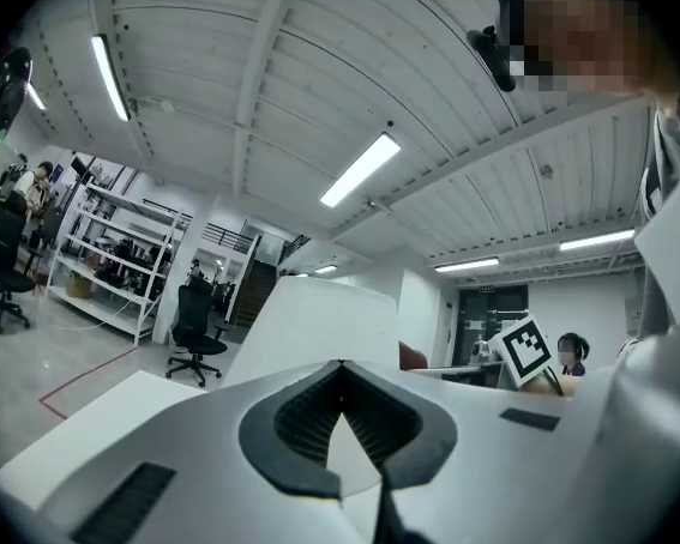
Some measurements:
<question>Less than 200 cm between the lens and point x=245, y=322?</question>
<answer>no</answer>
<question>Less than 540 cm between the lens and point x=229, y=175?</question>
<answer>yes</answer>
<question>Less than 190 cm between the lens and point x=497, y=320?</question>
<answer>no</answer>
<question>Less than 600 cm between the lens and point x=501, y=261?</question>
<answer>yes</answer>
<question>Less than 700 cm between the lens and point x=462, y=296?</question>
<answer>yes</answer>
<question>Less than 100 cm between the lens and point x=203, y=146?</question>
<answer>no</answer>
